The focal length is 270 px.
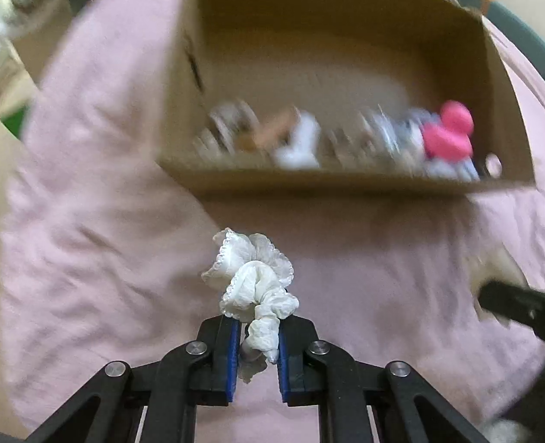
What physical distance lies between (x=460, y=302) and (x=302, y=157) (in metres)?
0.177

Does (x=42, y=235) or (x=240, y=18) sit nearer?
(x=42, y=235)

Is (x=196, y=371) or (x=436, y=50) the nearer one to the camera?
(x=196, y=371)

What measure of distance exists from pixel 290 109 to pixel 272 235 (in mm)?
114

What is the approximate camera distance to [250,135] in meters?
0.212

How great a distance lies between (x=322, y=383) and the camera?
0.067m

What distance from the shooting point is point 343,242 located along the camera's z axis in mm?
191

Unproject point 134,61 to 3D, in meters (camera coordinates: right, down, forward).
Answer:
(-0.167, -0.200, 0.252)

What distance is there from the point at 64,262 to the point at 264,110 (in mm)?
211

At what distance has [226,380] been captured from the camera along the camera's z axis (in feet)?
0.221

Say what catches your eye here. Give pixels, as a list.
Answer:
- crumpled white lace-edged cloth (253,277)

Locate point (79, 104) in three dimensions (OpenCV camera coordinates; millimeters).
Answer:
(-217, -136, 222)

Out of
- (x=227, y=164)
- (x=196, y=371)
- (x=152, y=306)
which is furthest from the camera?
(x=152, y=306)

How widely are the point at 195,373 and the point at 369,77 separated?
0.285 m

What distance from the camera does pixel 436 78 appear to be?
0.248 meters

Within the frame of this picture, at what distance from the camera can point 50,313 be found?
0.471 feet

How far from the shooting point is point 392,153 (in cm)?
18.0

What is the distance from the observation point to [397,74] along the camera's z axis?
9.44 inches
